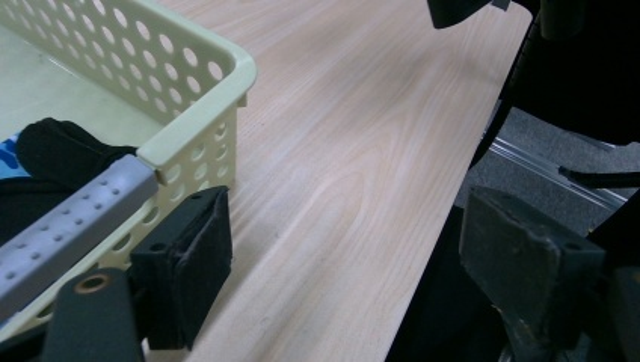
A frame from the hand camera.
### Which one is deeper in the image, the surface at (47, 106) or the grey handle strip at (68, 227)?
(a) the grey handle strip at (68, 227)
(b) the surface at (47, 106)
(b) the surface at (47, 106)

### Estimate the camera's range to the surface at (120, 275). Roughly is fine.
6 centimetres

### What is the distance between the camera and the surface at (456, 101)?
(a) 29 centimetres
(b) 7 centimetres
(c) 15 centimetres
(a) 29 centimetres

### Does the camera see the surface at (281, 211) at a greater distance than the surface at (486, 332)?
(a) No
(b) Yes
(a) No

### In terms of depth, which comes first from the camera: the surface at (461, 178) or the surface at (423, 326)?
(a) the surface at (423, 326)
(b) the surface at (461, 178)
(b) the surface at (461, 178)

